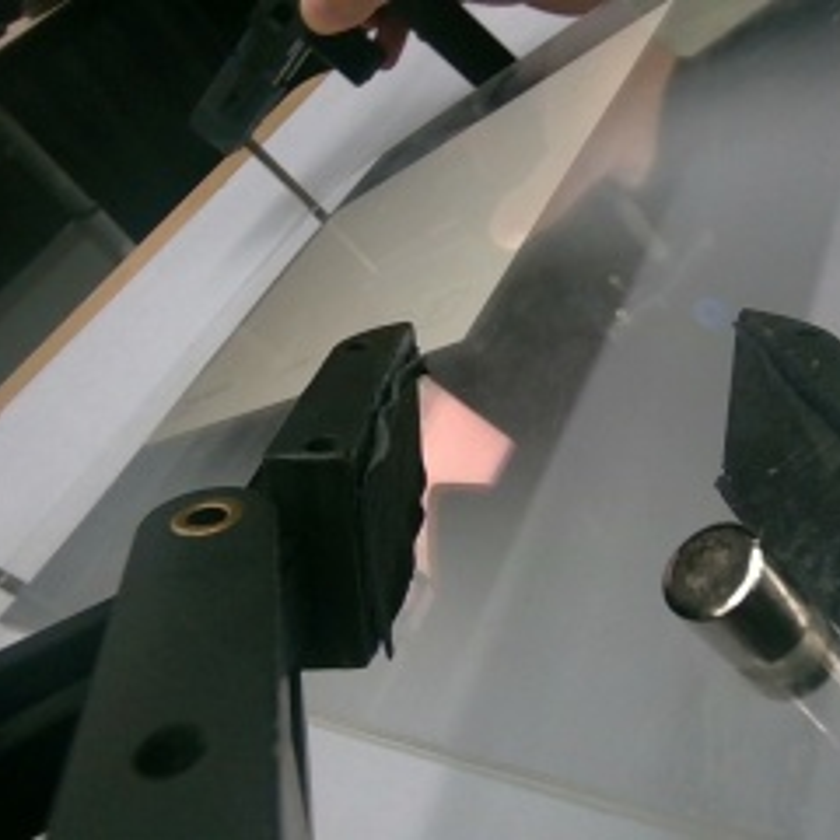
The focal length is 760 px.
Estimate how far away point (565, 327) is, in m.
0.245
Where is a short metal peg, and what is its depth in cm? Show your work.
Position in the image: (754, 610)
Opposite edges: (685, 543), (823, 681)
Apparent size = √((823 - 685)² + (681 - 543)²) = 195 px
True size ≈ 2.2 cm
Depth = focal length · true size / apparent size = 760 · 2.2 / 195 = 8.6 cm
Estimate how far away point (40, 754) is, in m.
0.065
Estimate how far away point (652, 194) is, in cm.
27.4
